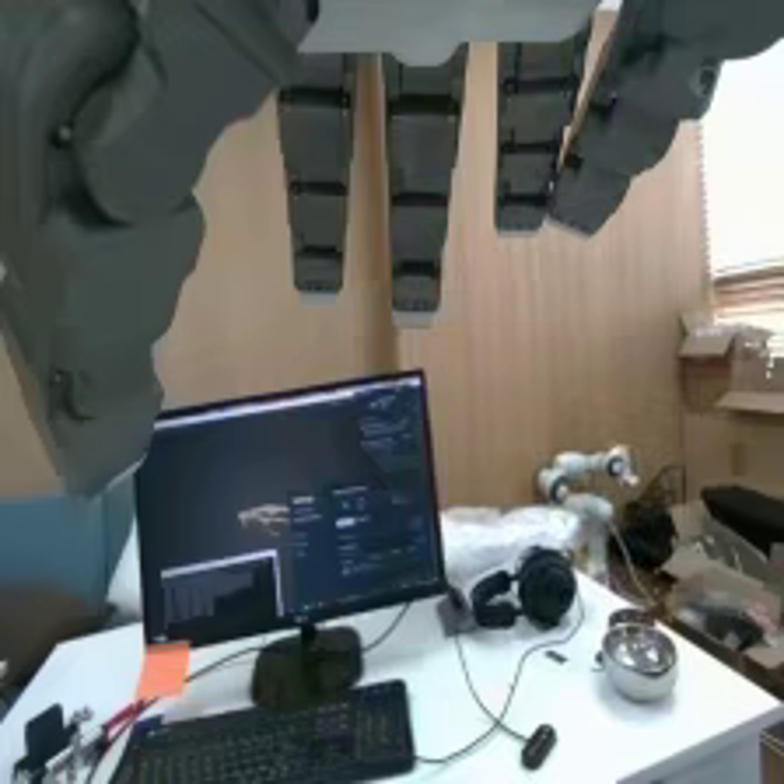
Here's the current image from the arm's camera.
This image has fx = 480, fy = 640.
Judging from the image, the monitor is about 532 mm long.
